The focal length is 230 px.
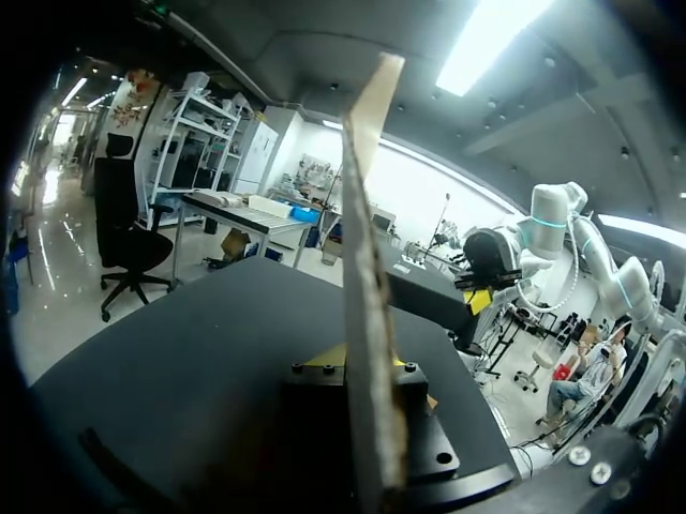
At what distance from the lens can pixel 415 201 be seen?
447.8cm

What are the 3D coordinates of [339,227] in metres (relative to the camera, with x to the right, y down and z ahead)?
(-0.261, -0.701, 4.221)

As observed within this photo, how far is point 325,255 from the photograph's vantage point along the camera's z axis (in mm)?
3599

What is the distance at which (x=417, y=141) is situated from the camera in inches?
147.00

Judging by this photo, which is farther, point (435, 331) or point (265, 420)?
point (435, 331)

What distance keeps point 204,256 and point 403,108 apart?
409.6 centimetres

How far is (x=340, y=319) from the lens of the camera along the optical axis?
0.54 m

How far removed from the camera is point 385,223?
4372 mm

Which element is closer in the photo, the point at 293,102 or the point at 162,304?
the point at 162,304

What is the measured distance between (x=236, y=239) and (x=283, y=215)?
533 mm

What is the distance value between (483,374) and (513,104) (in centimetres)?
328.0

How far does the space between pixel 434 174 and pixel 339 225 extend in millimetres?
2352

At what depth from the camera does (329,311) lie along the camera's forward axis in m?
0.56

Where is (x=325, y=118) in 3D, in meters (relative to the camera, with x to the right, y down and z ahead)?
(-0.564, -2.972, 3.862)

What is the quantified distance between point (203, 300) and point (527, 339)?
17.281 ft

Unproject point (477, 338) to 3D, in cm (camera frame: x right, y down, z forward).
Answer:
(115.5, 69.1, 179.2)

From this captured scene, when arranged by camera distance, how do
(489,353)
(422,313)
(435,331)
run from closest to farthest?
(435,331)
(422,313)
(489,353)

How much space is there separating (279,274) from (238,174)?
10.731ft

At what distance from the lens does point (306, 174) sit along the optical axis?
4453mm

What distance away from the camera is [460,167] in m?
3.81

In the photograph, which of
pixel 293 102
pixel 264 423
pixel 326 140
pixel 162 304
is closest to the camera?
pixel 264 423

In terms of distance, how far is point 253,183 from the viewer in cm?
366.5

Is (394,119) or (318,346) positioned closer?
(318,346)
